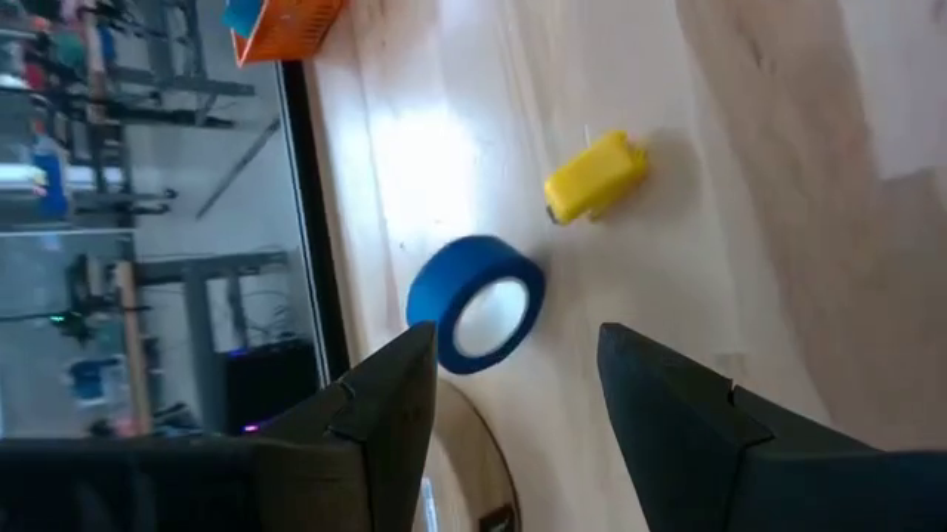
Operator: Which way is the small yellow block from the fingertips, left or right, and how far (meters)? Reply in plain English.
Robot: Approximately 0.034 metres right.
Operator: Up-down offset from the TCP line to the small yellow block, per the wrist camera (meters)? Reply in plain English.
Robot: You need 0.026 metres up.
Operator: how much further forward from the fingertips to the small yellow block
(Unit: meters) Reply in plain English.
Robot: Approx. 0.086 metres.
